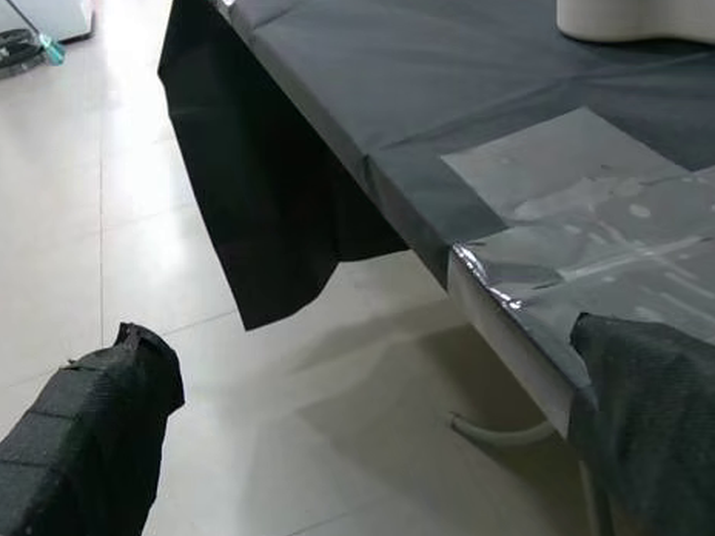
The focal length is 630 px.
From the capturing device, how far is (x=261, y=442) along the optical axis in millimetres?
998

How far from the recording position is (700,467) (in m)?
0.073

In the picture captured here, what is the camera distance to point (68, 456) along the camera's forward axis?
0.067 metres

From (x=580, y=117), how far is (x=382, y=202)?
0.250 ft

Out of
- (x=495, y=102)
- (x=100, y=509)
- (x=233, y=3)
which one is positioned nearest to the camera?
(x=100, y=509)

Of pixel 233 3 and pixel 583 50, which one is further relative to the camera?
pixel 233 3

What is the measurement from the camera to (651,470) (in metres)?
0.082

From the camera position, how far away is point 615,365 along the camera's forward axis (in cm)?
9.2

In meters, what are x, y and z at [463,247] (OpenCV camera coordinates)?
(0.030, -0.006, 0.177)

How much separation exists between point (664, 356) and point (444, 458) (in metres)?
0.892

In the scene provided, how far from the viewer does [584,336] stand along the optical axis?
104 millimetres

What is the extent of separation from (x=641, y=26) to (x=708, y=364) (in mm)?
239

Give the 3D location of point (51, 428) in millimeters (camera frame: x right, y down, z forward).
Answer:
(-35, 18, 71)

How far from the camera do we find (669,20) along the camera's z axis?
0.268 metres

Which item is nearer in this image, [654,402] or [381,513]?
[654,402]

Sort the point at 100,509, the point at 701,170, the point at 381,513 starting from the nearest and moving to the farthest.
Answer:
the point at 100,509
the point at 701,170
the point at 381,513

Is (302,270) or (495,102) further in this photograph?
(302,270)

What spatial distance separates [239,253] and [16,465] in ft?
2.677

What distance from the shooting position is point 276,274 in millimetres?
897

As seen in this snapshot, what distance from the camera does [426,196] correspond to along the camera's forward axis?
0.660 feet

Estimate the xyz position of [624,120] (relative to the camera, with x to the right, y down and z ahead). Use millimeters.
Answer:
(92, -50, 221)

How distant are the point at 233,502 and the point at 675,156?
857 millimetres

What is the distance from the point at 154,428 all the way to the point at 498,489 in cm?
86.2
